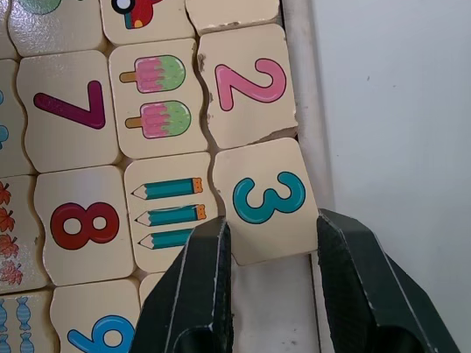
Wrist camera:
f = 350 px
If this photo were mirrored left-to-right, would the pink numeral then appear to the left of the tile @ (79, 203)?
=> yes
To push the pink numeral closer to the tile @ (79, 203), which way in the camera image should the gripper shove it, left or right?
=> left
